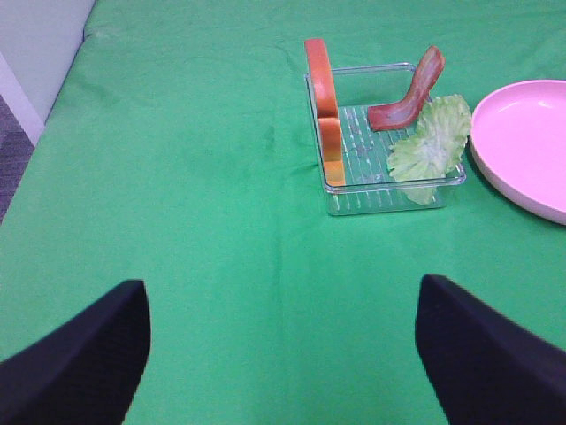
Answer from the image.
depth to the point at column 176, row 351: 36 cm.
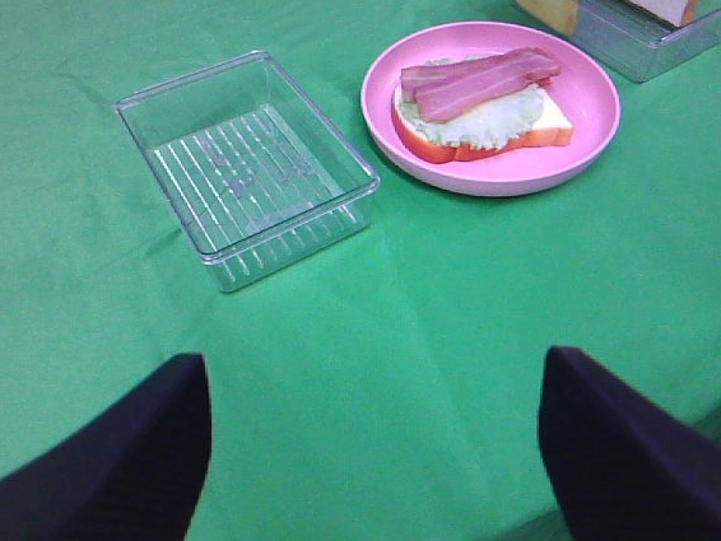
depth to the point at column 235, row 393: 39 cm.
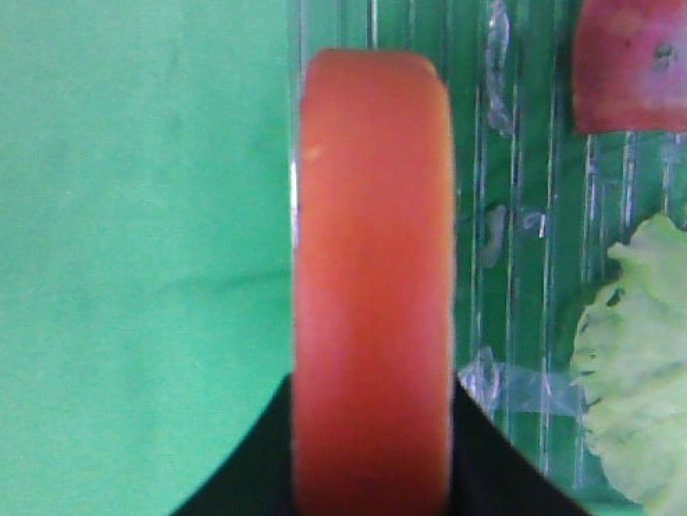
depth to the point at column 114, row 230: 22 cm.
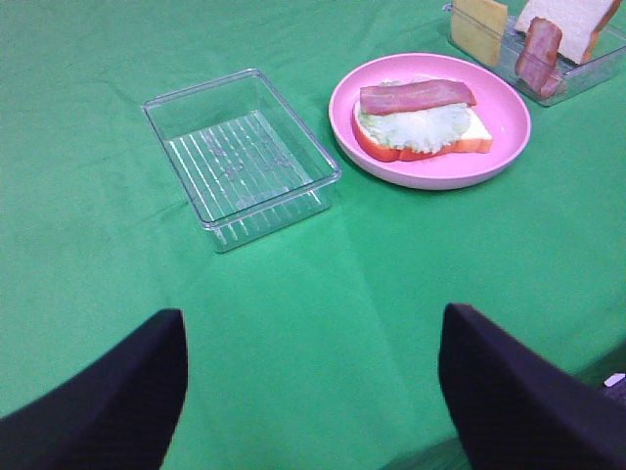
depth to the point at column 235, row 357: 37 cm.
